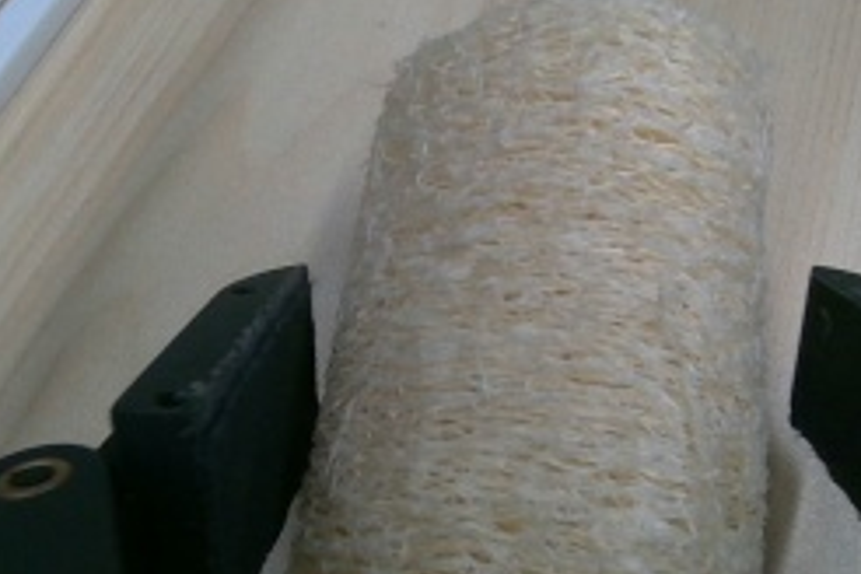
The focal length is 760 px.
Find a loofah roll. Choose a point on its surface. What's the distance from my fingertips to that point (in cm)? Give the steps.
Where the fingertips would meet: pixel (559, 313), depth: about 11.2 cm
Loofah roll: pixel (530, 547), depth: about 5.9 cm
Forward = object depth - fingertip depth = 5.9 - 11.2 = -5.3 cm
Right of the fingertips: about -0.7 cm
Down from the fingertips: about 1.5 cm
Total distance = sqrt(forward^2 + right^2 + down^2) = sqrt((-5.3)^2 + (-0.7)^2 + 1.5^2) = 5.6 cm
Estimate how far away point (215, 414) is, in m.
0.063
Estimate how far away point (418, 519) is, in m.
0.062
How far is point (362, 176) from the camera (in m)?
0.126
